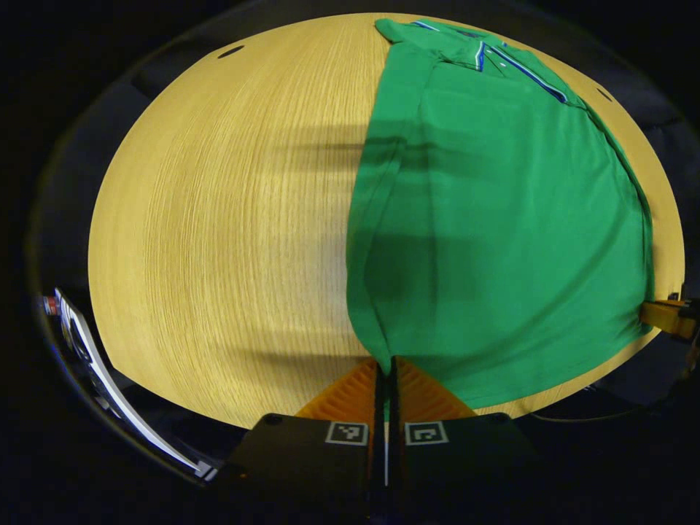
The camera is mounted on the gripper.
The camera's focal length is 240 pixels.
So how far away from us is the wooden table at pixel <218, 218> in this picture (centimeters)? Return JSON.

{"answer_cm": 13.8}

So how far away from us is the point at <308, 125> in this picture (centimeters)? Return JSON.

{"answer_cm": 13.8}

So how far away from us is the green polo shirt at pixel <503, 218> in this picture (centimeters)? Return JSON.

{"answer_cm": 12.3}

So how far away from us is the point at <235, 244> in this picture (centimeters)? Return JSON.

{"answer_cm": 13.6}

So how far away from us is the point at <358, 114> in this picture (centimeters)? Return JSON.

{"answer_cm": 13.6}

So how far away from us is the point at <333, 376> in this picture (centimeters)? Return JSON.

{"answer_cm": 13.1}

